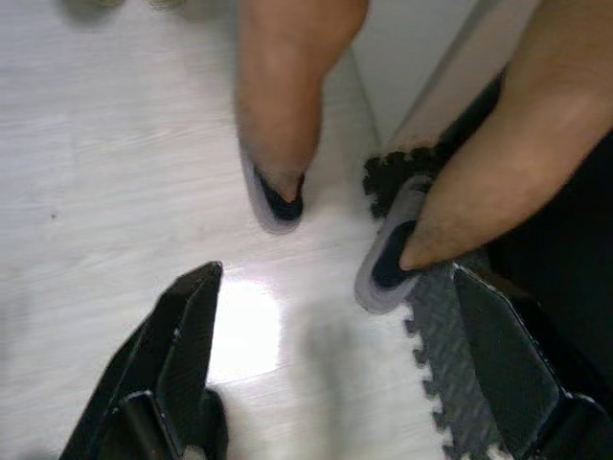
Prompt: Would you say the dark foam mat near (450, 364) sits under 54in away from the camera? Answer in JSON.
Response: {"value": true}

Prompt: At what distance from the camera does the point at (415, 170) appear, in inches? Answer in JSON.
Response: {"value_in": 29.5}

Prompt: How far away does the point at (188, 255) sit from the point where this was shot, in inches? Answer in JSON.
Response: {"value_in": 27.4}

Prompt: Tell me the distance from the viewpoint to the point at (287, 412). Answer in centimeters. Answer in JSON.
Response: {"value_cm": 63.5}

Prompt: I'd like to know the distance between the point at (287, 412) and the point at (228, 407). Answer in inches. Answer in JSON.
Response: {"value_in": 3.8}

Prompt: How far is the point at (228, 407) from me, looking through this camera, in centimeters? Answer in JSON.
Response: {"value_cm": 63.0}

